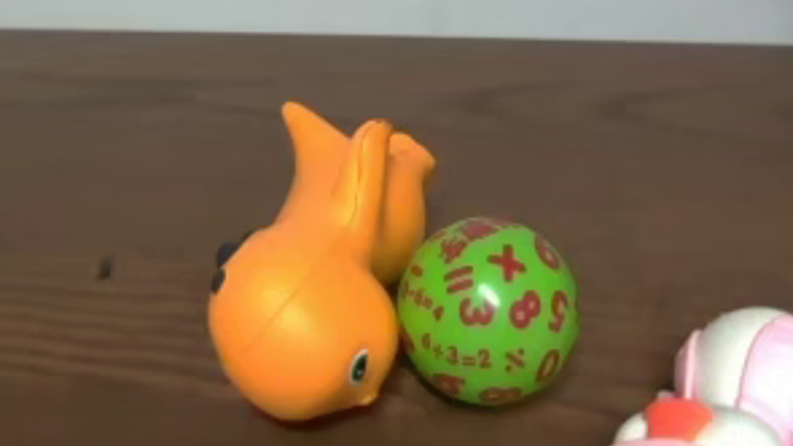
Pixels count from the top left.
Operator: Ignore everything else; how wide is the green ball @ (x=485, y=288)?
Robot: Approximately 6.2 cm.
